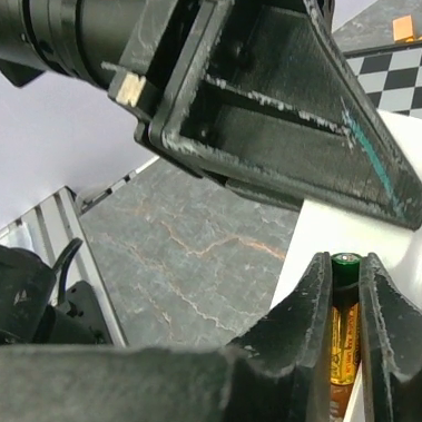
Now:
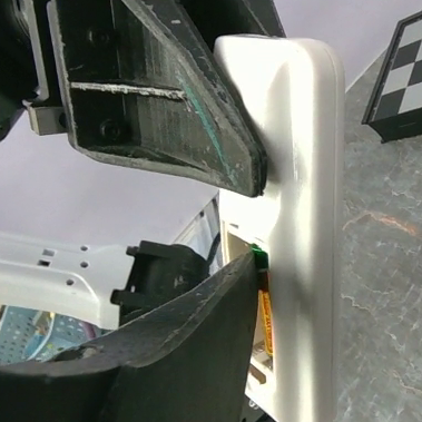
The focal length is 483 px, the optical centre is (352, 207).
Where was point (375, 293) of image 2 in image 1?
[242, 314]
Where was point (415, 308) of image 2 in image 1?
hidden
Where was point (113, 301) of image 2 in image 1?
out of view
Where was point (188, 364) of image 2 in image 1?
on the gripper
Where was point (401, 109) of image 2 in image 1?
hidden
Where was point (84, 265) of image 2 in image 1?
out of view
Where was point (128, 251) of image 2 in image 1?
out of view
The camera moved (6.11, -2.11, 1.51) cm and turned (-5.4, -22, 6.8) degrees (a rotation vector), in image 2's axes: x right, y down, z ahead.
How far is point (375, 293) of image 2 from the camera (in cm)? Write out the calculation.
Same point in image 1: (242, 314)
Lens distortion: small
Without the rotation = (242, 314) rotated by (5.4, 22, -6.8) degrees = (440, 267)
Shift in x = 440 − 375 = 65 px
Pixels from centre = 440 − 352 = 88 px
Depth = (focal length × move right − pixels from centre × move ahead) / shift = (483 × 6.11 − 88 × 1.51) / 65 = (2951.13 − 132.88) / 65 = 2818.25 / 65 = 43.4 cm
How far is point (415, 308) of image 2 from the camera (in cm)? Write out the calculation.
Same point in image 1: hidden, so can't triangulate
Estimated depth ≈ 39.5 cm
